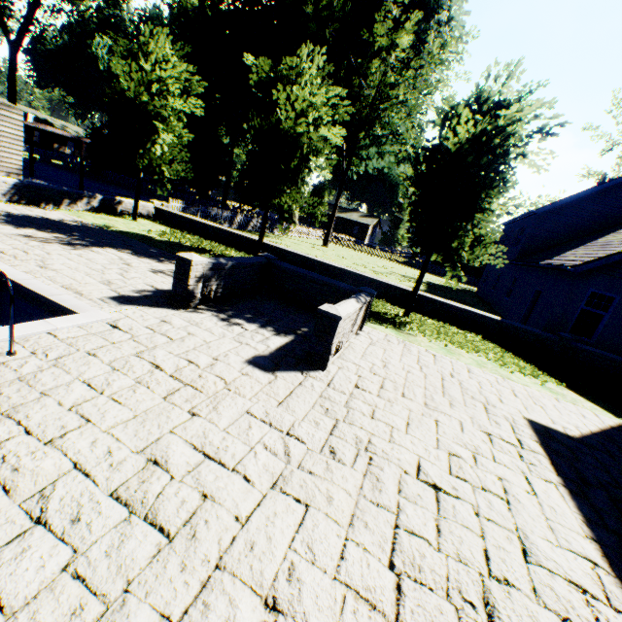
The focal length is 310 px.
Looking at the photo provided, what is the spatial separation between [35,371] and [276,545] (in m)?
3.22

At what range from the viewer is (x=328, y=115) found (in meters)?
10.8

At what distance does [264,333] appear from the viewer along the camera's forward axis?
6324 mm

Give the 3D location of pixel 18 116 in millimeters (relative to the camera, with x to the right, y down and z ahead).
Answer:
(-14372, -9589, 15305)

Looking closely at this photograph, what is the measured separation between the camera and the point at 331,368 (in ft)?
18.5

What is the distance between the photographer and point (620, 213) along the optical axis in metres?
19.3

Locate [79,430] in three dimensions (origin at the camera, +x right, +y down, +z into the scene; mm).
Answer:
(-2172, 1116, 2914)

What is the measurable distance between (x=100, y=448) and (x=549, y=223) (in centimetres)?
2611

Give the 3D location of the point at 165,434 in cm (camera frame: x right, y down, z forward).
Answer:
(-147, 125, 314)

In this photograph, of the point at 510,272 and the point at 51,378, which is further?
the point at 510,272

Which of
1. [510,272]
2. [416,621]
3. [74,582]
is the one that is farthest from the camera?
[510,272]

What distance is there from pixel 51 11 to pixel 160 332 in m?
45.6

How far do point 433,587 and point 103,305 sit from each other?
6.00m

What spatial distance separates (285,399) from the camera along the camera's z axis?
431 cm

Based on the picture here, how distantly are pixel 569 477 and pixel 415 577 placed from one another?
136 inches

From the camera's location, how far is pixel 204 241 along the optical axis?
47.1ft

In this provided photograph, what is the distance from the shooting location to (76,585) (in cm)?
187

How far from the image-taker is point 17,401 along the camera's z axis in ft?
9.92

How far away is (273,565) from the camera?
7.46ft

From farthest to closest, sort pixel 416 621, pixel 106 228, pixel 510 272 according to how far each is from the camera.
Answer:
pixel 510 272 → pixel 106 228 → pixel 416 621

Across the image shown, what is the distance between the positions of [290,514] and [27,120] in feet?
73.0

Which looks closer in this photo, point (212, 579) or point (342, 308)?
point (212, 579)

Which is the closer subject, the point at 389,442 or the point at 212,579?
the point at 212,579
